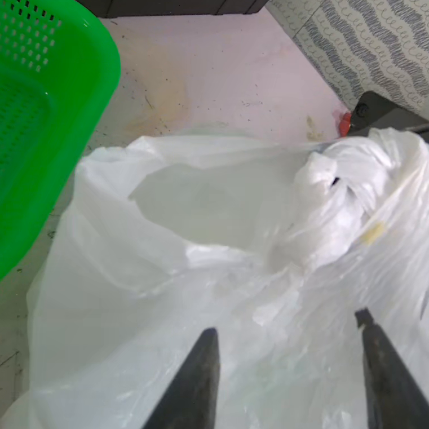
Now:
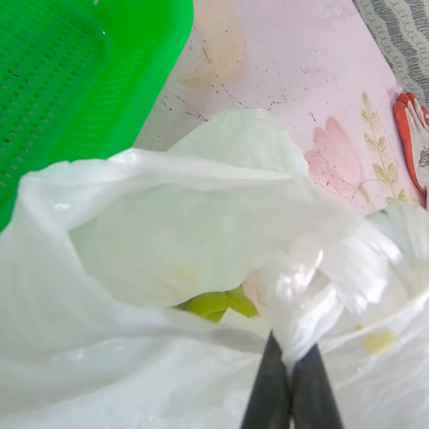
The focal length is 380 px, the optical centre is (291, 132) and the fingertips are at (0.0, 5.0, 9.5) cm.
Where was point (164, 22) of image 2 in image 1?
[95, 77]
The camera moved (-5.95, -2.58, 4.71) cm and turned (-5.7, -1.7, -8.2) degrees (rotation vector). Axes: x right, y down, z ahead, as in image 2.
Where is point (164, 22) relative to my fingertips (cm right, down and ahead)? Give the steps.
In image 1: (95, 77)
Lens distortion: small
Corrected for the turn = (95, 77) rotated by (5.7, 1.7, 8.2) degrees = (117, 12)
Parallax in x = 117 - 164 = -47 px
Pixels from centre = 117 - 291 = -174 px
Depth = (focal length * move right - pixels from centre * move ahead) / parallax = (380 * (-5.95) - (-174) * 4.71) / (-47) = (-2261 - (-819.54)) / (-47) = -1441.46 / (-47) = 30.7 cm
Right of the camera ≈ -10.2 cm
Down from the camera ≈ -8.3 cm
From the fingertips = (right, down, depth) - fingertips = (-10.2, -8.3, 30.7) - (0.0, 5.0, 9.5) = (-10.2, -13.3, 21.2) cm
Between the fingers? no
